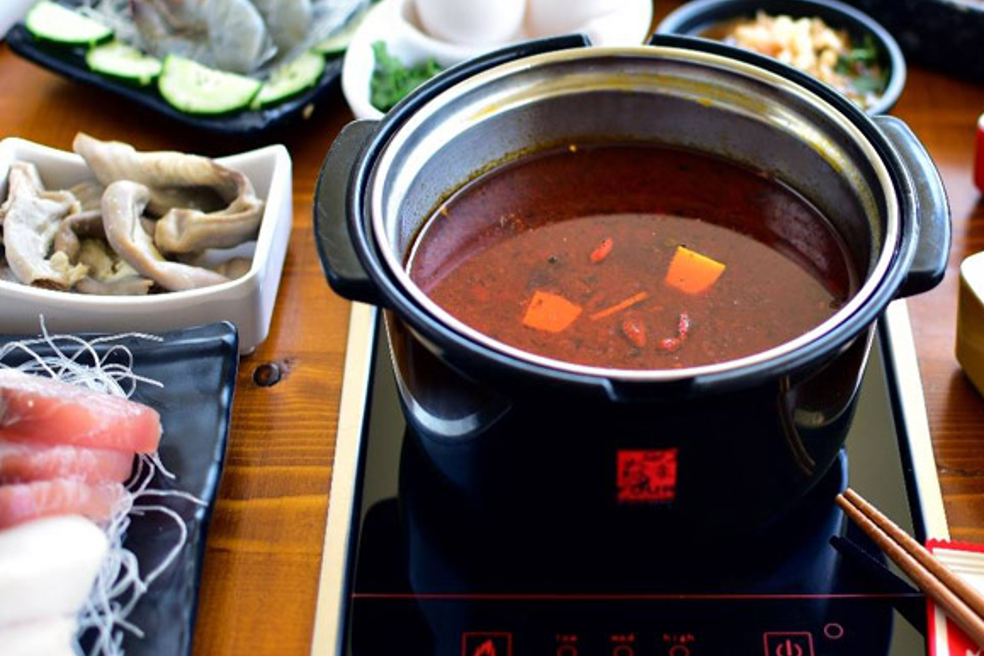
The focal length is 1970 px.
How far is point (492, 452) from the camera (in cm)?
72.8
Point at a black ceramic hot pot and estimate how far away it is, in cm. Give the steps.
Position in the image: (631, 413)
Edges: (325, 265), (932, 286)
Apparent size = √((932 − 325)² + (286 − 265)²) = 607 px
Real size ≈ 22.6 cm
Depth = focal length × real size ÷ apparent size = 1970 × 22.6 ÷ 607 = 73.3 cm
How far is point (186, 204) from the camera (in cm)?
88.3
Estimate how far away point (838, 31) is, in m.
1.01
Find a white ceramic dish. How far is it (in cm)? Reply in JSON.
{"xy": [444, 53], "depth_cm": 94.9}
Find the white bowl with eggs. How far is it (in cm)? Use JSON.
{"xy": [502, 2], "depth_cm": 94.7}
